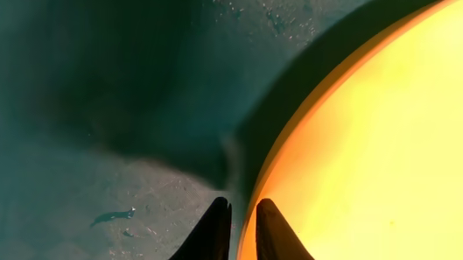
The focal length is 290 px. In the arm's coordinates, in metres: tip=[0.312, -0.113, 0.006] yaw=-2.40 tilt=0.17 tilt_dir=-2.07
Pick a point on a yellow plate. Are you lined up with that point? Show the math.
Yellow plate: at (400, 128)
Going straight down, the gripper lands at: (236, 191)
Offset right in the picture ≈ 0.060 m
Offset up in the picture ≈ 0.022 m
Picture right, in the arm's axes = (cos(yaw), sin(yaw)) = (cos(-2.40), sin(-2.40)) = (-0.737, -0.675)
Picture up, in the arm's axes = (-sin(yaw), cos(yaw)) = (0.675, -0.737)
Move = offset right × picture right + offset up × picture up = 0.060 × (-0.737, -0.675) + 0.022 × (0.675, -0.737) = (-0.029, -0.057) m
Target = tip + move = (0.312, -0.113) + (-0.029, -0.057) = (0.283, -0.170) m
Length of the move = √((-0.029)² + (-0.057)²) = 0.064 m
Lined up (within 0.02 m)? 0.064 ≥ 0.02, so no
